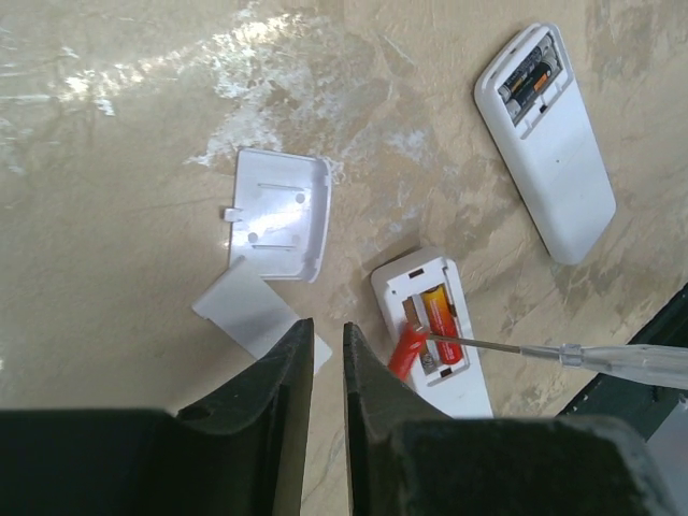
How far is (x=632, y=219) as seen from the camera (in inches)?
12.21

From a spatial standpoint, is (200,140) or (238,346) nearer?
(200,140)

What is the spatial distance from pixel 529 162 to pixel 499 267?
6.1cm

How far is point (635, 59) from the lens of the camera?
0.873 feet

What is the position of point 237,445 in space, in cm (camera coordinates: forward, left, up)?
(4.4, 1.2, -2.0)

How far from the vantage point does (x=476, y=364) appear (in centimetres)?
21.5

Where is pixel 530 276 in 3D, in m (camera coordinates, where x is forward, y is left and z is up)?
(0.258, -0.111, -0.010)

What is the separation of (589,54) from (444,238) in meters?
0.14

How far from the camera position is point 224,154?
0.482ft

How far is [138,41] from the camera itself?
0.13 m

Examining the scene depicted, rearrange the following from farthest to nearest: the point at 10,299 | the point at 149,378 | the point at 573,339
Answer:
the point at 573,339 → the point at 149,378 → the point at 10,299

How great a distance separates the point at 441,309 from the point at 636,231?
0.22m

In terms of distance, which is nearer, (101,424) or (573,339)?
(101,424)

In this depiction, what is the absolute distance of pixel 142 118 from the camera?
0.431 feet

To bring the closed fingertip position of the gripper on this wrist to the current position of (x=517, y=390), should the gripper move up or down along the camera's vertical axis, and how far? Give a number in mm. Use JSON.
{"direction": "down", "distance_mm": 62}

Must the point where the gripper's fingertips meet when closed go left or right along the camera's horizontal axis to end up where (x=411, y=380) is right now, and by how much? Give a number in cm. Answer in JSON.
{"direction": "right", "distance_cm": 3.7}

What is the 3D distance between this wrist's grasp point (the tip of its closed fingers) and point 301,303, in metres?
0.03

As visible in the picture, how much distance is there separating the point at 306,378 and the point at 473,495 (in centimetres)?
9.4

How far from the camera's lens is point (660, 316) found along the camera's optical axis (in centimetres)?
37.3

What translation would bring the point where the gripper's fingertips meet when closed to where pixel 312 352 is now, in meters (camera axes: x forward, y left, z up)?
(-0.017, 0.004, -0.004)

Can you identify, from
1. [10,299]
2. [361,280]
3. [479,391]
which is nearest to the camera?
[10,299]

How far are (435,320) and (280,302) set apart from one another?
0.235 feet

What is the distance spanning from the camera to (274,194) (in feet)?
0.52

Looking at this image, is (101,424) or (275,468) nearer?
(101,424)

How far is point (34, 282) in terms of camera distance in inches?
4.96

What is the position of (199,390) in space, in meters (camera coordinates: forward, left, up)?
(0.161, 0.059, -0.050)

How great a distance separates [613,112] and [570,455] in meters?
0.30
